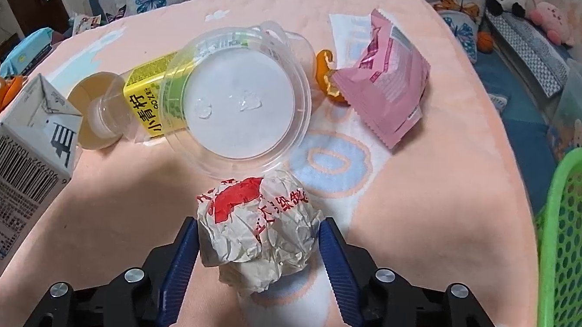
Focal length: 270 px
If a flash went off at the camera, which object would its light reach last, the yellow-labelled bottle at pixel (148, 100) or the crumpled red-and-white paper wrapper at pixel (257, 226)?
the yellow-labelled bottle

Rotate the picture 270 degrees clockwise. Does the crumpled red-and-white paper wrapper at pixel (257, 226) end up above or below the yellow-labelled bottle at pixel (148, 100)?
above

Knock the pink wrapper at pixel (383, 82) into the yellow-labelled bottle at pixel (148, 100): which way does the yellow-labelled bottle at pixel (148, 100) go on camera, left or right?
left

From the camera's view, would pushing the pink wrapper at pixel (383, 82) on its right side make it slide toward the crumpled red-and-white paper wrapper at pixel (257, 226)?
yes

Cropping away the lower part of the picture bit by bit, which of the crumpled red-and-white paper wrapper at pixel (257, 226) or the yellow-labelled bottle at pixel (148, 100) is the last to remain?
the yellow-labelled bottle

In a depth visualization where nearer surfaces are drawn brighter, which would appear darker, the crumpled red-and-white paper wrapper at pixel (257, 226) or the yellow-labelled bottle at pixel (148, 100)?
the yellow-labelled bottle

